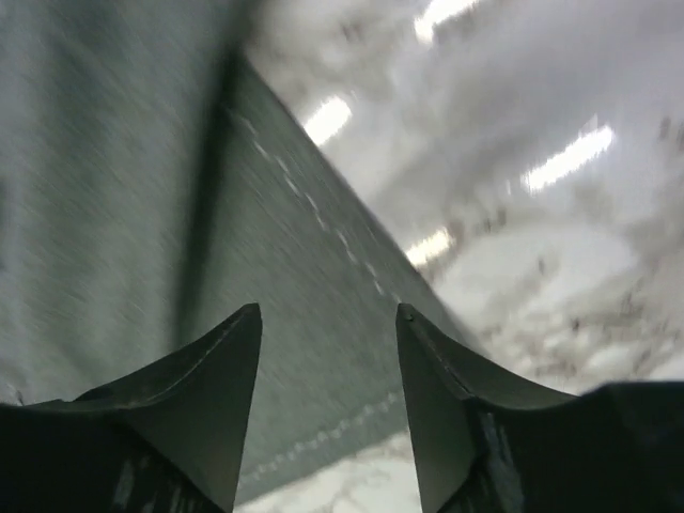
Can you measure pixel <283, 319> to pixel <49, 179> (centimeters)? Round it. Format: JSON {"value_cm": 16}
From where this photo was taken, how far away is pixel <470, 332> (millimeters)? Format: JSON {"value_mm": 220}
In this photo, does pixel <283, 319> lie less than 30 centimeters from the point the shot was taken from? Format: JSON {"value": true}
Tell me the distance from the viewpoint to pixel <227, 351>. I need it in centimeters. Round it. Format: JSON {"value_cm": 11}
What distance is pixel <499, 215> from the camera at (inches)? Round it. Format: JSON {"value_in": 7}
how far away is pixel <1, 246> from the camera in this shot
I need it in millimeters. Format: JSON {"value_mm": 276}
